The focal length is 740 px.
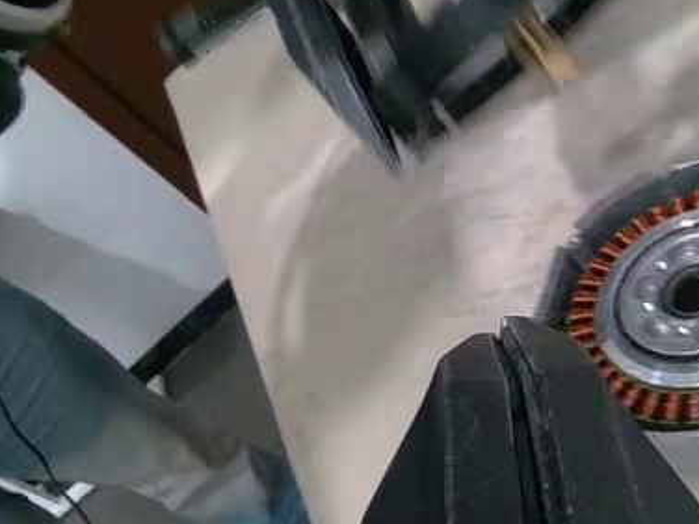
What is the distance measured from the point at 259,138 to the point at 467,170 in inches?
7.57

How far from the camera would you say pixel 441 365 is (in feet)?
0.27

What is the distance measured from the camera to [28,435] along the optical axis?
0.75m

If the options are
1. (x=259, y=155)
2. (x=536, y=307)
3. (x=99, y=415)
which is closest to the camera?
(x=536, y=307)

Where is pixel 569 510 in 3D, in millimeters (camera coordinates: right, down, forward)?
(19, 21, 60)

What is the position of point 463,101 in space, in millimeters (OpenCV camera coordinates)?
(30, -42, 193)

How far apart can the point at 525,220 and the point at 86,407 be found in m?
0.64

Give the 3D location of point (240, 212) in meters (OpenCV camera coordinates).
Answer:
(-0.061, -0.027, 0.429)

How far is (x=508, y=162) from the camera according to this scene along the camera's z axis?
29.8cm

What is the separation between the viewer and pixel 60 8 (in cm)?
30.9

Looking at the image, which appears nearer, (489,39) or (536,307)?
(489,39)

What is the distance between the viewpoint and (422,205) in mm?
320

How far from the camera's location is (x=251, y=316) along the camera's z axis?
0.36 metres

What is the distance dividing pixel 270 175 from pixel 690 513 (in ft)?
1.25

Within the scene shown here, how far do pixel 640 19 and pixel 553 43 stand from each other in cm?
14.7

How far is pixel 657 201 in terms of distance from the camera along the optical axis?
210mm

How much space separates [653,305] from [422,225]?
135 millimetres

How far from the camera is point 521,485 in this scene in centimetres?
6.4

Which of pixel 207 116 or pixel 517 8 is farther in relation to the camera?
pixel 207 116

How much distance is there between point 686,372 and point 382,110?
0.332 ft

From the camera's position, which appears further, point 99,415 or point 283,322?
point 99,415

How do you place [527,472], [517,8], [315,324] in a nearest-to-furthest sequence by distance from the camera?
[527,472]
[517,8]
[315,324]

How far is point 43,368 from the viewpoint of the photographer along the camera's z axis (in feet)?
2.47
